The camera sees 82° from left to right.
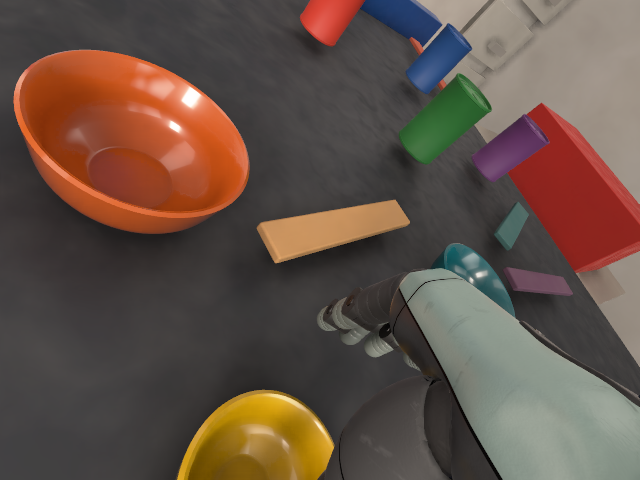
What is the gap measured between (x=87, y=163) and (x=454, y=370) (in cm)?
22.9

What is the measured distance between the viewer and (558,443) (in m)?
0.06

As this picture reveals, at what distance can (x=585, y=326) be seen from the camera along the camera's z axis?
1.938 ft

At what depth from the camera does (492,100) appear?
2294 mm

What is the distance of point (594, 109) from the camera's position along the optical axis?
1904 millimetres

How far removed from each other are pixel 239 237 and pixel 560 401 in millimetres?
228

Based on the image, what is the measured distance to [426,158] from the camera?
49.0cm

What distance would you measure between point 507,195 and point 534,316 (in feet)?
1.00

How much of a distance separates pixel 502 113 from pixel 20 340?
2561 millimetres

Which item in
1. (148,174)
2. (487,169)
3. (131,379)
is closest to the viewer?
(131,379)

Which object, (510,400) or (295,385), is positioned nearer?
(510,400)

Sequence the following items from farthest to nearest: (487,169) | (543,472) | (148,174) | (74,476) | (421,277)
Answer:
(487,169)
(148,174)
(74,476)
(421,277)
(543,472)

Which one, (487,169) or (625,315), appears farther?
(625,315)

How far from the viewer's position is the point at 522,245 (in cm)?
61.9

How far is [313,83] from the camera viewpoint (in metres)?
0.48

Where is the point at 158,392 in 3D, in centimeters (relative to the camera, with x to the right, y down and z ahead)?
(-8.1, 7.6, 18.5)

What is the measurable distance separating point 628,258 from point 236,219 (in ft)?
7.16

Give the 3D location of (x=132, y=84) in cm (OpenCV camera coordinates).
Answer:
(-12.0, -10.0, 23.7)

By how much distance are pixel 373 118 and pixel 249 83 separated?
21.0cm

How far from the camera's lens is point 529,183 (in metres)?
1.07

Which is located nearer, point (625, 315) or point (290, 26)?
point (290, 26)

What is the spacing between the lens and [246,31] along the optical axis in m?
0.45

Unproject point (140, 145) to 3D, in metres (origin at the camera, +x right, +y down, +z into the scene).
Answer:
(-0.121, -0.064, 0.249)
